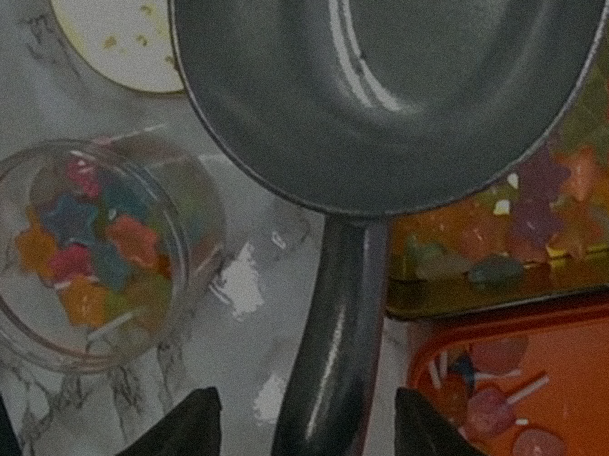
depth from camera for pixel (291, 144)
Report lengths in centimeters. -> 14.5 cm
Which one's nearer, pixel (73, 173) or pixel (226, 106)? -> pixel (226, 106)
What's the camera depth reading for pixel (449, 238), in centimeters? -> 27.5 cm
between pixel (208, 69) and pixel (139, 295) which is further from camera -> pixel (139, 295)
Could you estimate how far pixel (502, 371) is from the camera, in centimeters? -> 29.4 cm
